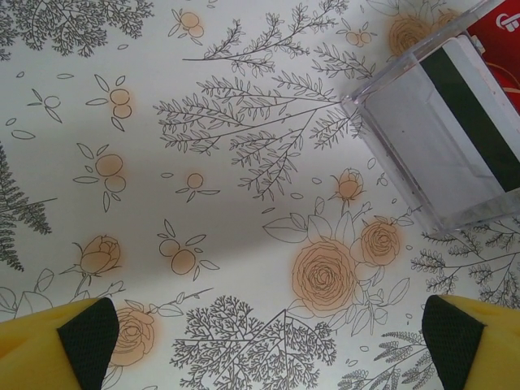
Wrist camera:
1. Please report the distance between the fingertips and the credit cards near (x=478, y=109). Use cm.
Close to 15.5 centimetres.
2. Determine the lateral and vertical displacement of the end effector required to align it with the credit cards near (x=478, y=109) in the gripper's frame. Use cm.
You'd move 11.1 centimetres to the right and 4.1 centimetres up.
